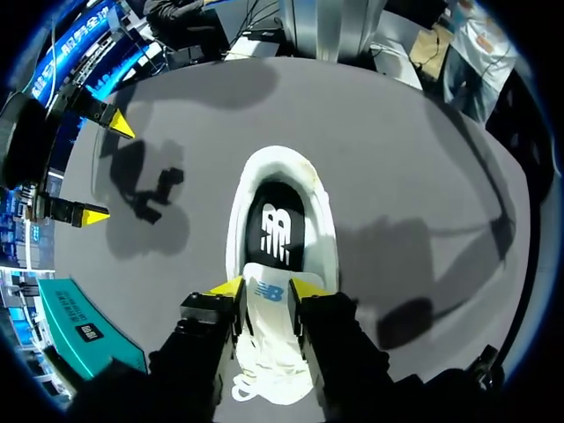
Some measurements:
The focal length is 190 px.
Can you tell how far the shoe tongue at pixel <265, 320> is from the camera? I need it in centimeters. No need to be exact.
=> 12 cm
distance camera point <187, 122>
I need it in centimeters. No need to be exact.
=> 27 cm
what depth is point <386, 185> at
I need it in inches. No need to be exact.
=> 8 in
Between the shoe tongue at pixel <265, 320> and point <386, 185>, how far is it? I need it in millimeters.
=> 211 mm
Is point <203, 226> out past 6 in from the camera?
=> yes
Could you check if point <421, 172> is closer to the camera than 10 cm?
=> no
